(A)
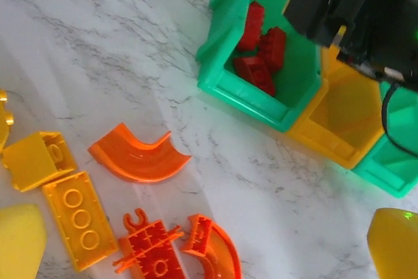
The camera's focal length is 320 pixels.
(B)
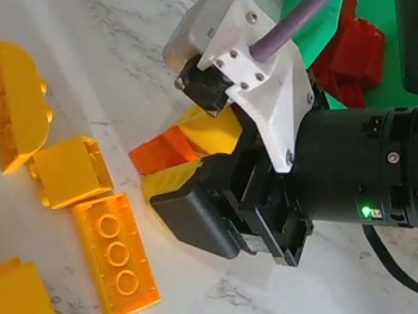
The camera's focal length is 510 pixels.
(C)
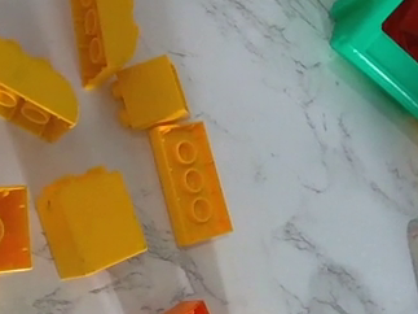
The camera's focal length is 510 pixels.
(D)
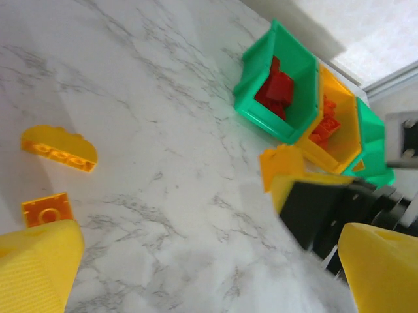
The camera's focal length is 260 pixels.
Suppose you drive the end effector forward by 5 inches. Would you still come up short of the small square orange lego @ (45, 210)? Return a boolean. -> False
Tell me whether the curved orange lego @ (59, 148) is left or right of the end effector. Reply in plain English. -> That's left.
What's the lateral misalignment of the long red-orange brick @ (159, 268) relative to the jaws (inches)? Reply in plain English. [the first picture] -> For the long red-orange brick @ (159, 268): 1.4 inches left.
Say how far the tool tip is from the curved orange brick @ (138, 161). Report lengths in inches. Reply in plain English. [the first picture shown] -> approx 7.2 inches
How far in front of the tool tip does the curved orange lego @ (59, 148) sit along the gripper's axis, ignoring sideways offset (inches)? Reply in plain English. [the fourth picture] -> Close to 5.0 inches.
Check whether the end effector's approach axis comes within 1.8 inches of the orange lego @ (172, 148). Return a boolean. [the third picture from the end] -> False
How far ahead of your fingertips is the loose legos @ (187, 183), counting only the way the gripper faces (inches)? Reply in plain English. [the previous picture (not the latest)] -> Estimated 6.2 inches.
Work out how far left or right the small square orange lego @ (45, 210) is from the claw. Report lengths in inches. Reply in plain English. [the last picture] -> Just about 5.0 inches left.
